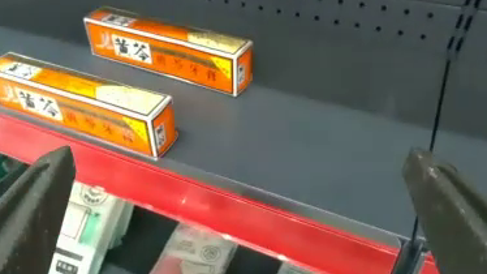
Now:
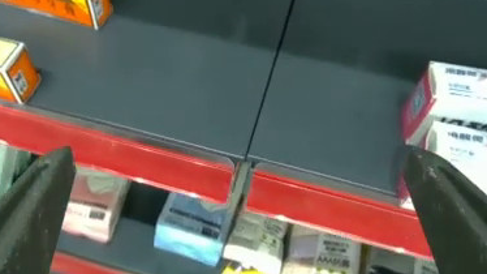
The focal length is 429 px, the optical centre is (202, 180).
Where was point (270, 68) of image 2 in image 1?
[428, 146]
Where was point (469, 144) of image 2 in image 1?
out of view
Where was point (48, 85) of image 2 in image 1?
[184, 144]
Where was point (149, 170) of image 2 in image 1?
[291, 244]
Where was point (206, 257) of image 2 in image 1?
out of view
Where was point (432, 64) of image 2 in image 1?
out of view
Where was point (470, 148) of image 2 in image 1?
out of view
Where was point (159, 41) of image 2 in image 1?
[300, 111]
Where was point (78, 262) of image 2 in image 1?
out of view
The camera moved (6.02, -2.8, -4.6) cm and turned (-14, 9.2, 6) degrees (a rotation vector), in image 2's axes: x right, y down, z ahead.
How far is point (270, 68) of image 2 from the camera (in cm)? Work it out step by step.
Same point in image 1: (428, 146)
Lens distortion: small
With the camera's turn undone = (428, 146) rotated by (14, -9.2, -6) degrees = (346, 22)
Parallax in x = 346 - 270 = 76 px
Pixels from centre = 346 - 202 = 144 px
Depth = (focal length * move right - pixels from centre * move ahead) / parallax = (429 * 6.02 - 144 * (-4.6)) / 76 = (2582.58 - (-662.4)) / 76 = 3244.98 / 76 = 42.7 cm
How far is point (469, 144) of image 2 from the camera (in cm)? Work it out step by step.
Same point in image 1: out of view, so can't triangulate
Depth ≈ 29.7 cm
